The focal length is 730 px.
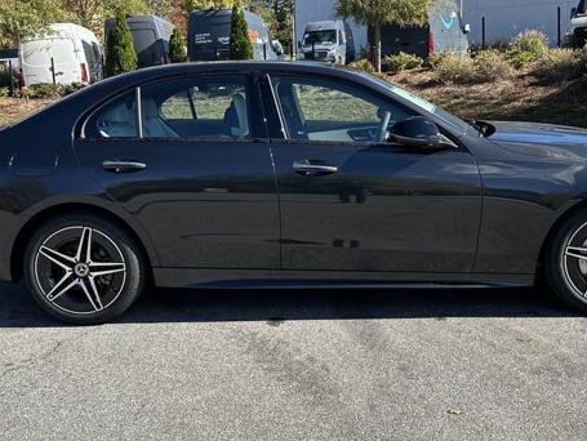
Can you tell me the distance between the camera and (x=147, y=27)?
2596 centimetres

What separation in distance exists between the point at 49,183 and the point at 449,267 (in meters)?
2.37

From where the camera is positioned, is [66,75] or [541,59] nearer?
[541,59]

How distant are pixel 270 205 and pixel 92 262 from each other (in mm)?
1127

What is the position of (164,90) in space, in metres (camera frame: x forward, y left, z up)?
(4.43, 0.78, 0.79)

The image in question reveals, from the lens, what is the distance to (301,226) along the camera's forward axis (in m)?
4.19

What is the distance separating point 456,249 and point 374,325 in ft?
2.15

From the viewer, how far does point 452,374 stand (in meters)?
3.61

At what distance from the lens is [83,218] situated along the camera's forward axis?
4.30 metres

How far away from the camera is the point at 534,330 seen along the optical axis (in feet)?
13.5

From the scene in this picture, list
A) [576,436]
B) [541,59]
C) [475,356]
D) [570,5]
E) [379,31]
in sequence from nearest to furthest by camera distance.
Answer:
1. [576,436]
2. [475,356]
3. [541,59]
4. [379,31]
5. [570,5]

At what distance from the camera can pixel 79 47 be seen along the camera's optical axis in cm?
2296

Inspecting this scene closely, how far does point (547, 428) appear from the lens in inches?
121

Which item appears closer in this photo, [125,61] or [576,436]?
[576,436]

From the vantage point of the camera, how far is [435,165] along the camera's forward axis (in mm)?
4088

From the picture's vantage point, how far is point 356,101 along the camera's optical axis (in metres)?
4.34

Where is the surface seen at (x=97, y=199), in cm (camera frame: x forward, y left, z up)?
(424, 113, 12)

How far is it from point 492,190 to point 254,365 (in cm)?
164

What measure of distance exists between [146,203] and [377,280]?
142 centimetres

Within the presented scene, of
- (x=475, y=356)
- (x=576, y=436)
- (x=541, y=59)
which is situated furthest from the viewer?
(x=541, y=59)

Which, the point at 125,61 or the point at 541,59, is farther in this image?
the point at 125,61

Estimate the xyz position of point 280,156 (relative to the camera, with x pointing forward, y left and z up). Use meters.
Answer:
(4.17, 0.07, 0.37)

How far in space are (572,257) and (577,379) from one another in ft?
2.95
